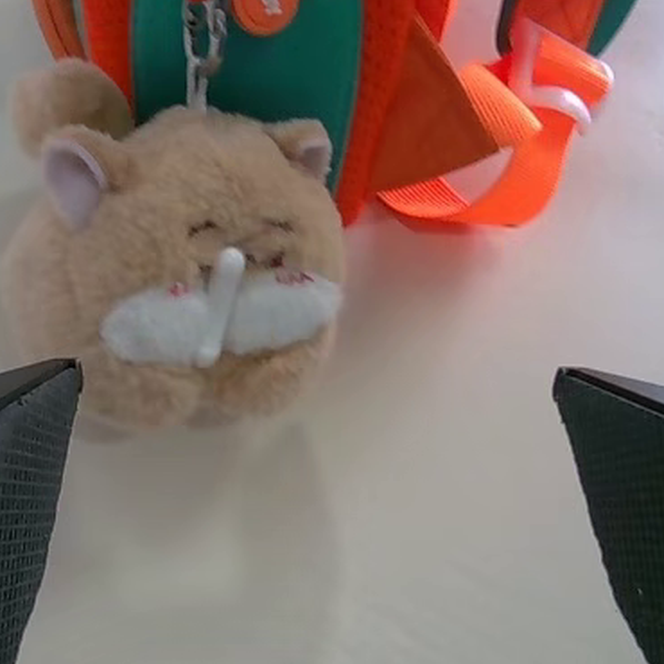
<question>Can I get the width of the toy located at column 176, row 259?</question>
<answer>Best guess: 78 millimetres.</answer>
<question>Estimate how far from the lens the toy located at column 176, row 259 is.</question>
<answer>151 millimetres.</answer>
